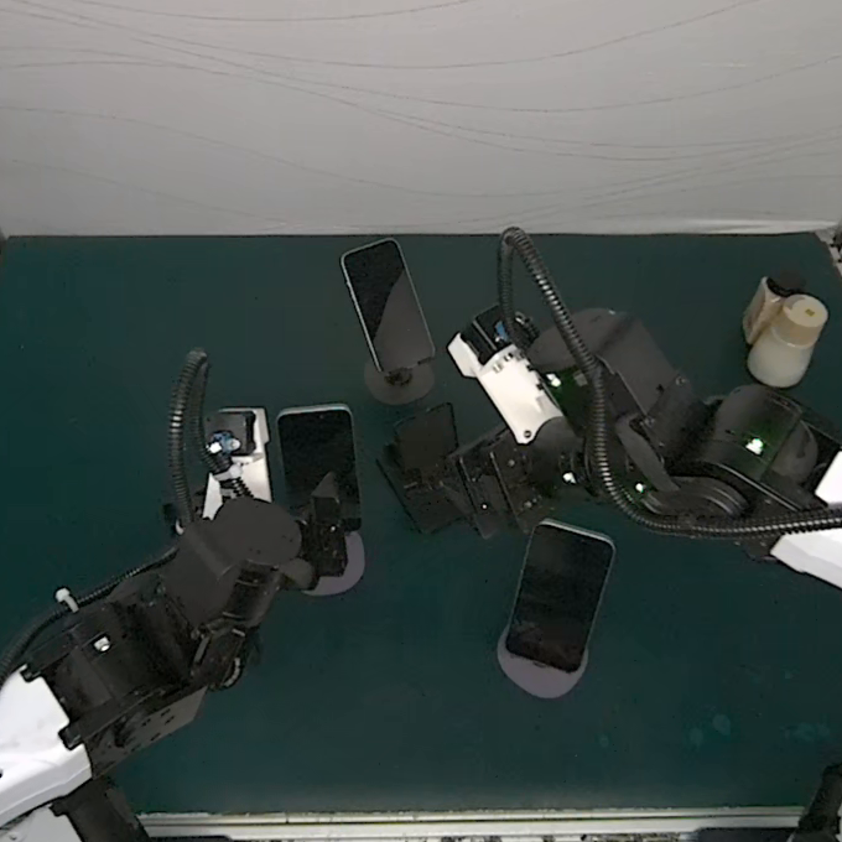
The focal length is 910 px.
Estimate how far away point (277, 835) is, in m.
0.787
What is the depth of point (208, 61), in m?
1.065
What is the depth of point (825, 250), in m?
1.257
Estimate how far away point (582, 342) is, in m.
0.506
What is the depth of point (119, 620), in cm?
55.1
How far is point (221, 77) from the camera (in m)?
1.075
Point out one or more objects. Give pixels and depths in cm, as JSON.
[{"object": "black phone", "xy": [564, 612], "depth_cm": 78.6}, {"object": "black phone", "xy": [384, 285], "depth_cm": 103.9}, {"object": "grey round stand front", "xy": [550, 681], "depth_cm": 85.4}, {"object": "black round stand back", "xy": [390, 385], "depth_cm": 110.1}, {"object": "white salt shaker beige cap", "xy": [781, 358], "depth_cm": 106.3}]
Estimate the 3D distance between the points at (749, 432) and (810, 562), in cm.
7.2
